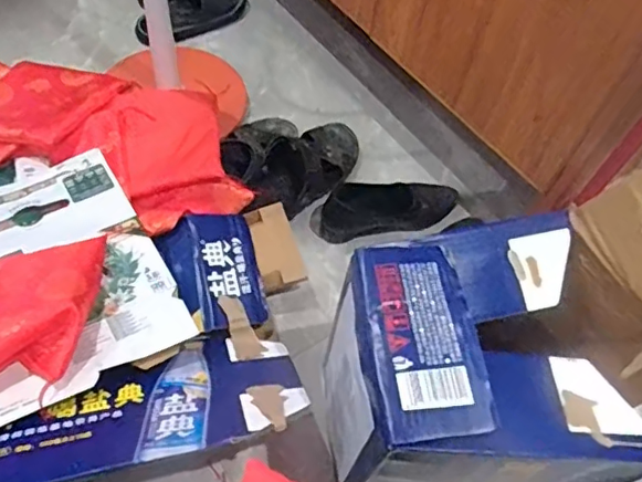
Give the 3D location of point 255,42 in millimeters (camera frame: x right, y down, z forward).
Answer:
(-128, -388, 1208)

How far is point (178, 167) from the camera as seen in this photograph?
3.040 feet

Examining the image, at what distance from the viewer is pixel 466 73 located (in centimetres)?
88.2

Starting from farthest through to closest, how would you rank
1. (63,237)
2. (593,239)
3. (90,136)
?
1. (90,136)
2. (63,237)
3. (593,239)

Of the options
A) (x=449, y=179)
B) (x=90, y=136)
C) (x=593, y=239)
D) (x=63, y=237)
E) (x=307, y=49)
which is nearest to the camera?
(x=593, y=239)

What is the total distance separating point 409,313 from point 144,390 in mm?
333

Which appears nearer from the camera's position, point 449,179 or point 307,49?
point 449,179

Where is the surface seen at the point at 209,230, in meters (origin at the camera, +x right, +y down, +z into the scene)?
(-0.160, -0.015, 0.879)

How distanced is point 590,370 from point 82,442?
0.500m

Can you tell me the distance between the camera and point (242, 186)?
93.1cm

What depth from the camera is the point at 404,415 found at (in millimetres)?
526

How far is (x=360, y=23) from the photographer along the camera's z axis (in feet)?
3.333

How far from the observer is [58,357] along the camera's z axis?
2.241 ft

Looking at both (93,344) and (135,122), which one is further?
(135,122)

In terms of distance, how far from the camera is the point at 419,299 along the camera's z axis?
577mm

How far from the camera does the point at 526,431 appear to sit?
52.5 cm

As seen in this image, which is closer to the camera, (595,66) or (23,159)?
(595,66)

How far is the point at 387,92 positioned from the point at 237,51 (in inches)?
11.99

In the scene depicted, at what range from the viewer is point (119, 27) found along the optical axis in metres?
1.164

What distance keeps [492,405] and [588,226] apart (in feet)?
0.719

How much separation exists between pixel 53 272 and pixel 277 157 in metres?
0.386

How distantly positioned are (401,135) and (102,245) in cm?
56.0

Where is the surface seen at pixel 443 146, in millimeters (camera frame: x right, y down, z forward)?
(212, -164, 1093)
